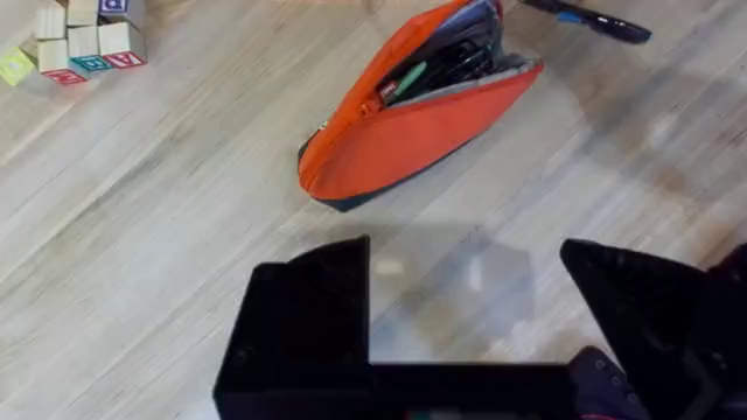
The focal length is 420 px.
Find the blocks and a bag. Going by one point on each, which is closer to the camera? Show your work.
Blocks: at (76, 41), depth: about 40.9 cm
Bag: at (409, 117), depth: about 33.6 cm
Comparison: 33.6 < 40.9
Closer: bag
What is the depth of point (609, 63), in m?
0.423
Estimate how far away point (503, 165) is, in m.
0.416
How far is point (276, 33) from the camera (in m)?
0.435
